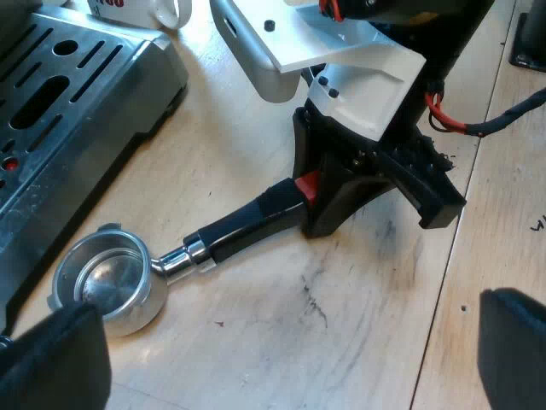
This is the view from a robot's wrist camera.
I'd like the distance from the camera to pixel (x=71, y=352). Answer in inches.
3.9

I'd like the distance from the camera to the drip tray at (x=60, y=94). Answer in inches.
15.0

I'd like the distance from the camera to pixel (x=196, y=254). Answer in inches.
12.7

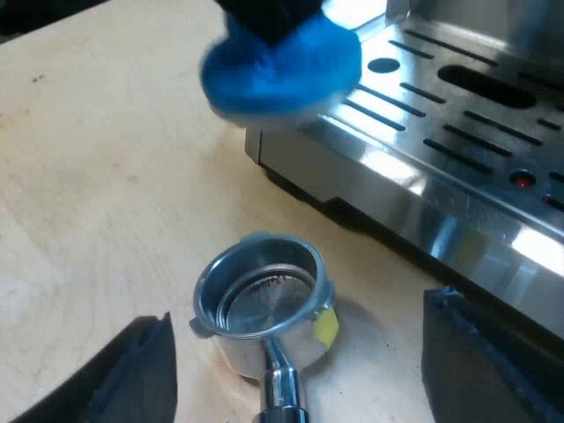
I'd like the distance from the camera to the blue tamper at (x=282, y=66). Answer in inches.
5.9

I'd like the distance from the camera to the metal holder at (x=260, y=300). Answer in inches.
9.8

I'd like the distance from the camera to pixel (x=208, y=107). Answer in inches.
16.2

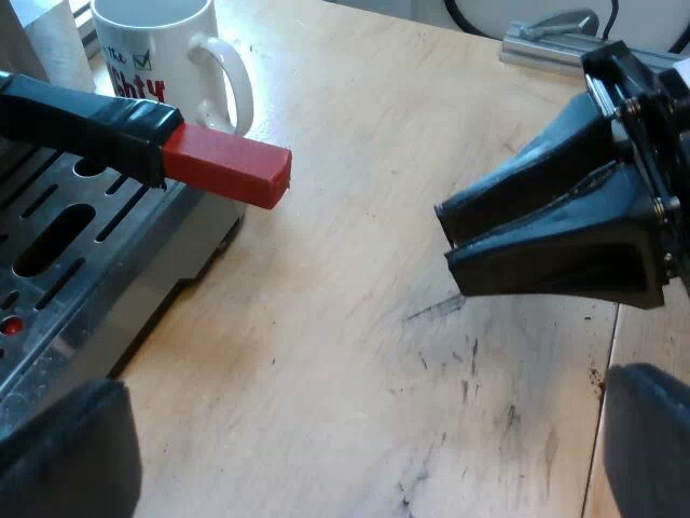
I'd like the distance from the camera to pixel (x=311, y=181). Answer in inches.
18.6

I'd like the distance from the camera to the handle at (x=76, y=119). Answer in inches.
9.9

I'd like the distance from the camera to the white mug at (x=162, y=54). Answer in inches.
17.1

